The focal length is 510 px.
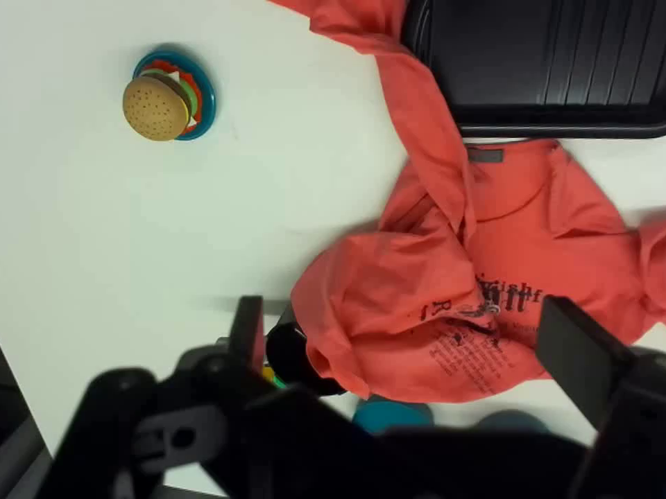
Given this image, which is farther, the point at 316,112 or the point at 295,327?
the point at 295,327

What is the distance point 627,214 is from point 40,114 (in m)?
0.67

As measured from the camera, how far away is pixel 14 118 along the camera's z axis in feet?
2.01

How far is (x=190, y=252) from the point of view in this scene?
0.67 meters

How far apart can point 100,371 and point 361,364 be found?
49.2cm

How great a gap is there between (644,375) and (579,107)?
429mm

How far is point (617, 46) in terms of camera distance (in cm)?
45.3

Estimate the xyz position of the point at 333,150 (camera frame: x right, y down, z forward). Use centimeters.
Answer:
(0.0, -10.8, 55.8)

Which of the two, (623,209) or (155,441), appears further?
(623,209)

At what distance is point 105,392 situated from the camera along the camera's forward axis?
3.99 inches

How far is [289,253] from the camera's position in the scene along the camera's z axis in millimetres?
638

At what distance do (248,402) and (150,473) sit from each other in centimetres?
3.3

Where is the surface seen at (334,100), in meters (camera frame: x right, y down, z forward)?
(0.001, -0.155, 0.531)

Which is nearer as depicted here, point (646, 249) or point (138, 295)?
point (646, 249)

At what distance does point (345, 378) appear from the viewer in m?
0.58

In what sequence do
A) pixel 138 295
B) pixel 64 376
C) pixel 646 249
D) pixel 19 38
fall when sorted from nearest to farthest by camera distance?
pixel 646 249
pixel 19 38
pixel 138 295
pixel 64 376

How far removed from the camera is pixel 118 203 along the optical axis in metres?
0.65

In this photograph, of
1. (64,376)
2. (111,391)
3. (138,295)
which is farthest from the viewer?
(64,376)

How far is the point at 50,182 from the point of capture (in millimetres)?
652

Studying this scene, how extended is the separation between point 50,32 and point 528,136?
1.699 feet

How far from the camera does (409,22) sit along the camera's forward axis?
452 millimetres

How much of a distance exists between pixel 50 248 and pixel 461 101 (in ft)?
1.93

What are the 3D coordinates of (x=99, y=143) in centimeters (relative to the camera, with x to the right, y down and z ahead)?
(-28.7, -13.0, 60.8)
